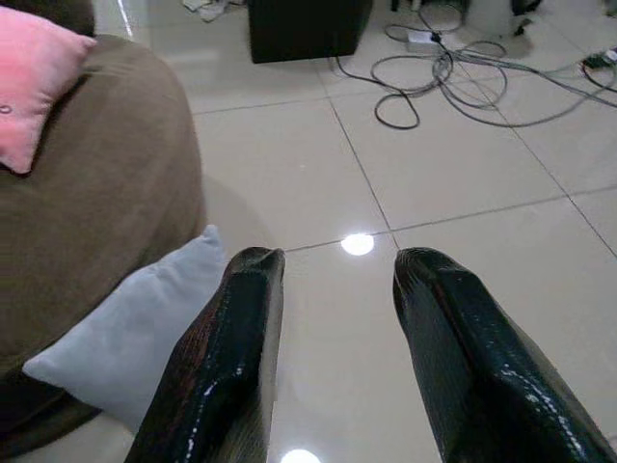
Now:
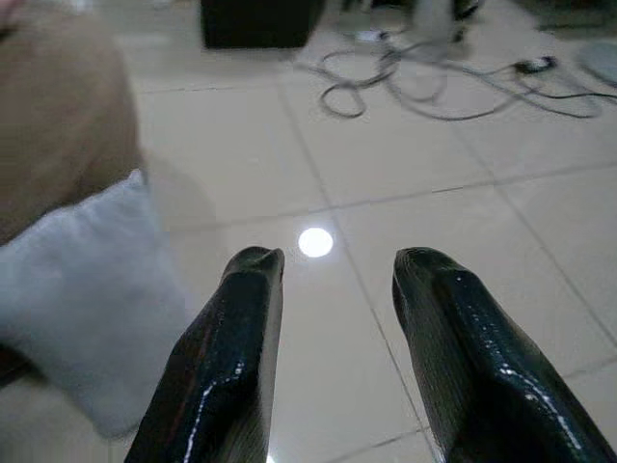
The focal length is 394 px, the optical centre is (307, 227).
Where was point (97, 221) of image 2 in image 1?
[180, 281]
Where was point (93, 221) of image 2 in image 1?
[176, 282]
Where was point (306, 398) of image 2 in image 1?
[376, 438]
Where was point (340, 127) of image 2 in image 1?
[396, 141]
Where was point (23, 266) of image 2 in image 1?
[113, 332]
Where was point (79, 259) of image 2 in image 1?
[163, 322]
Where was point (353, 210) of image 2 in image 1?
[414, 232]
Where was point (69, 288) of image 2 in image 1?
[155, 351]
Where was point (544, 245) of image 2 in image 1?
out of view
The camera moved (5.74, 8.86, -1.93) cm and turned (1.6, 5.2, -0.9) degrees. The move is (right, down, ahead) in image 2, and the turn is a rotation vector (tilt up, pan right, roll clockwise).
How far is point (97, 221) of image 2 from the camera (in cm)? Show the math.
In image 1: (180, 281)
Lens distortion: small
Without the rotation = (180, 281) rotated by (-1.6, -5.2, 0.9) degrees = (138, 292)
Parallax in y = 292 - 221 = 71 px
Pixels from centre = 292 - 227 = 65 px
Depth = (focal length * move down - pixels from centre * move ahead) / parallax = (394 * 8.86 - 65 * (-1.93)) / 71 = (3490.84 - (-125.45)) / 71 = 3616.29 / 71 = 50.9 cm
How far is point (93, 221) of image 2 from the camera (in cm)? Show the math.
In image 1: (176, 282)
Lens distortion: small
Without the rotation = (176, 282) rotated by (-1.6, -5.2, 0.9) degrees = (133, 293)
Parallax in y = 293 - 221 = 72 px
Pixels from centre = 293 - 227 = 66 px
Depth = (focal length * move down - pixels from centre * move ahead) / parallax = (394 * 8.86 - 66 * (-1.93)) / 72 = (3490.84 - (-127.38)) / 72 = 3618.22 / 72 = 50.3 cm
